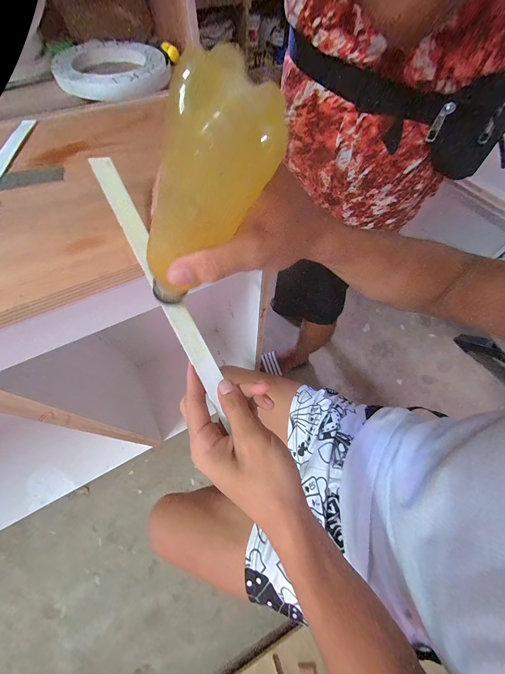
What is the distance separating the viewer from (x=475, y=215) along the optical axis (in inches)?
50.15

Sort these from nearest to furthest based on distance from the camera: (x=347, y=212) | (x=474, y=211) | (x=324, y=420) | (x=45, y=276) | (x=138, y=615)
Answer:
1. (x=45, y=276)
2. (x=347, y=212)
3. (x=324, y=420)
4. (x=138, y=615)
5. (x=474, y=211)

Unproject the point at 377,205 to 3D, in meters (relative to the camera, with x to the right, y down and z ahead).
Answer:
(0.207, -0.217, 0.404)

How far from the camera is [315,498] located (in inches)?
16.10

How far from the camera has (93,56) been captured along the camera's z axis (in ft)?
2.01

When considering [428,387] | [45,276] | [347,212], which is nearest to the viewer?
[45,276]

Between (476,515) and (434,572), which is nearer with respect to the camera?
(476,515)

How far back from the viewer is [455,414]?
1.04 metres

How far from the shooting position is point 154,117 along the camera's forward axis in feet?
1.41

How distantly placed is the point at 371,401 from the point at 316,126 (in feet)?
3.37

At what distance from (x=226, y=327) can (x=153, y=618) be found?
3.400 ft

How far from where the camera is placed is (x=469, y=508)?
0.751 ft

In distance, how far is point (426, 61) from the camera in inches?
10.39

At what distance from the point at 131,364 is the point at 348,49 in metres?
1.04

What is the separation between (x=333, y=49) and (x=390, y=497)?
57.6 centimetres

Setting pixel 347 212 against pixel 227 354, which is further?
pixel 227 354

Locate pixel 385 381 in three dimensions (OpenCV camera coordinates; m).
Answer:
(0.621, 0.206, 1.133)

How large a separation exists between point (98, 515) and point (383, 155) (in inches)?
50.28

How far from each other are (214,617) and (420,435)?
0.92 metres

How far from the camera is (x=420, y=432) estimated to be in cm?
38.5

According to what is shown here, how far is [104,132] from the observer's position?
416mm

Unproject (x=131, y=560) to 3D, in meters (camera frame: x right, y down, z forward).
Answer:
(-0.406, 0.750, 0.816)
